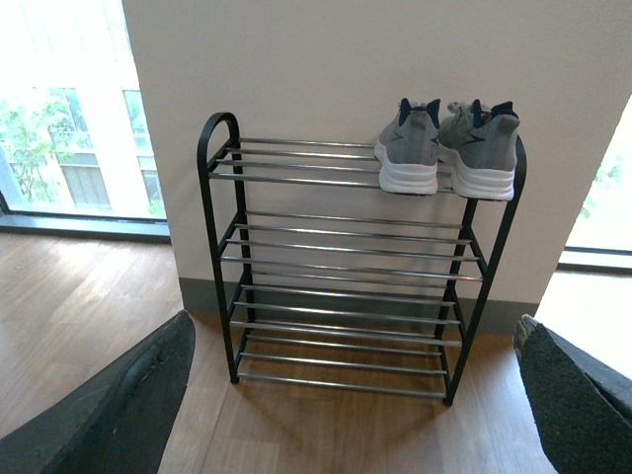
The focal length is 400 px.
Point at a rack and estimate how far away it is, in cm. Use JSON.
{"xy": [312, 320], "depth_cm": 101.6}
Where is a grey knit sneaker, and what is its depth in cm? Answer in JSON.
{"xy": [407, 148], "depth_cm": 55.6}
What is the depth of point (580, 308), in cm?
105.2
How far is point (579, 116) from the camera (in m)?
0.684
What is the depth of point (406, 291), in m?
0.966
